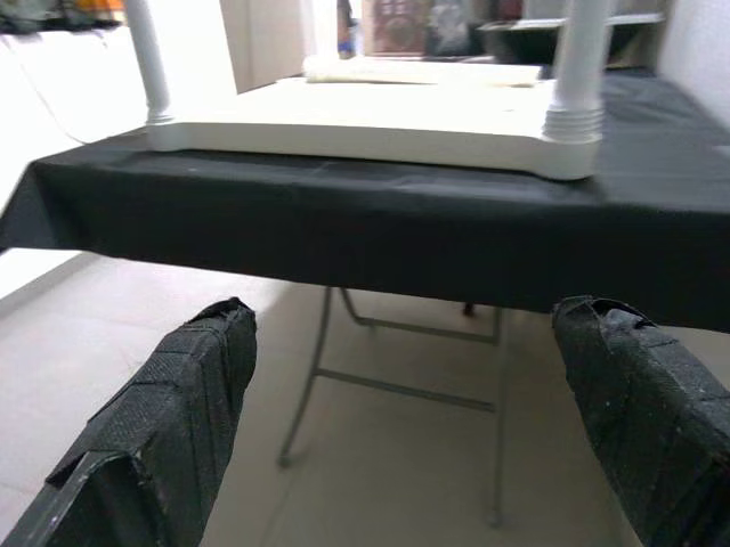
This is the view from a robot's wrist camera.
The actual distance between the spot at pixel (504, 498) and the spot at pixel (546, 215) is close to 25.8 inches.
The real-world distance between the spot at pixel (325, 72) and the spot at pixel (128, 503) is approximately 32.4 inches.
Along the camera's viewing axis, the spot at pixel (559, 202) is 14.5 inches out.
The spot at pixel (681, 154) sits 17.5 inches from the camera.
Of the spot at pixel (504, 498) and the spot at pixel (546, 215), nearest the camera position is the spot at pixel (546, 215).
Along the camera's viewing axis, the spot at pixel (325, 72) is 31.3 inches out.
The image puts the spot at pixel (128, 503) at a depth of 2.4 inches.
